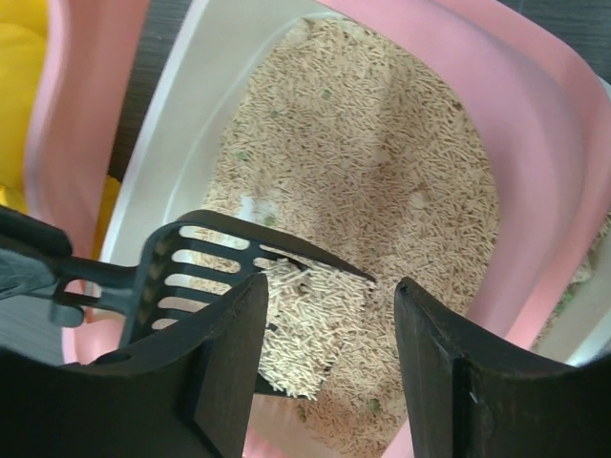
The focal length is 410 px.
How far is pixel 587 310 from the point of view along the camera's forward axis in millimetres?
196

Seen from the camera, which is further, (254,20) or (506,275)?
(254,20)

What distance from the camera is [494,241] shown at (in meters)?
0.247

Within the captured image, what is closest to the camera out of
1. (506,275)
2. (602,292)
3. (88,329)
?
(602,292)

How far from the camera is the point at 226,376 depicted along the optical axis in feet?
0.316

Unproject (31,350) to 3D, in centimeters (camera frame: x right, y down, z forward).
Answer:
(-31.1, 13.9, 49.0)

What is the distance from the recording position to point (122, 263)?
0.306 meters

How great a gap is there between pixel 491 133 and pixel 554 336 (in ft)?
0.394

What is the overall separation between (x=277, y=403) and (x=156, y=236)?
0.753 ft

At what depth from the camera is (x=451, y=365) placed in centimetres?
7.4

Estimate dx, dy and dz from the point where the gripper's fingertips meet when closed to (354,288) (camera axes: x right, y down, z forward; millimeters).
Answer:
(17, 11, 64)

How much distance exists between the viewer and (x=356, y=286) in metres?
0.213

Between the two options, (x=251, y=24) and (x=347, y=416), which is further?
(x=347, y=416)

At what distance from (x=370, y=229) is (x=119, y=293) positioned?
163 millimetres

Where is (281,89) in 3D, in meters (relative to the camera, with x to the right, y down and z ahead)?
(-0.016, -0.096, 0.285)

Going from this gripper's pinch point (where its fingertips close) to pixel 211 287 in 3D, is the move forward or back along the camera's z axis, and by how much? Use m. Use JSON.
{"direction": "forward", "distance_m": 0.071}

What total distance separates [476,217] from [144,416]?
23.7 centimetres

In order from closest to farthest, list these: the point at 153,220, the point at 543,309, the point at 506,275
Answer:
the point at 543,309 < the point at 506,275 < the point at 153,220

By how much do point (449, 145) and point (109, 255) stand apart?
0.781ft

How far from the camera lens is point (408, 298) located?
0.386 ft

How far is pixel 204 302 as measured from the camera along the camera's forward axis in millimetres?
213

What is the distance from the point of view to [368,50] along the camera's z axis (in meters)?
0.258

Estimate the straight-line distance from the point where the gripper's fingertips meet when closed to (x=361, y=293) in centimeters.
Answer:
7.0

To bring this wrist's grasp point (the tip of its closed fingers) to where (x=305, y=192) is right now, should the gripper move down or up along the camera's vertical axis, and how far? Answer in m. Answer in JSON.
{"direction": "up", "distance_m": 0.047}

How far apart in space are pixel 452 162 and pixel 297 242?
0.387 feet

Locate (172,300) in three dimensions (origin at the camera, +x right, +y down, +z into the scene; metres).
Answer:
(-0.066, 0.036, 0.211)
